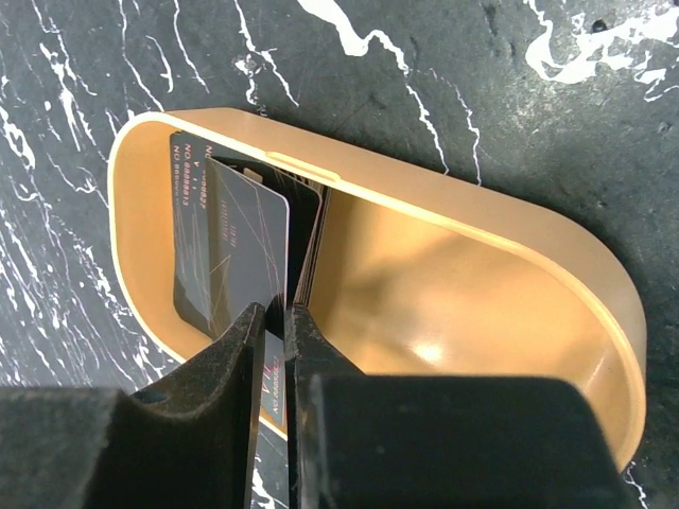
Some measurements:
Along the camera's viewing axis, the spot at (536, 159) is 0.134 meters out.
The camera is separated from the spot at (261, 426) by 0.248 meters.
The scene depth at the spot at (413, 38) is 0.141 meters.
The scene depth at the spot at (658, 392) is 0.135 meters.
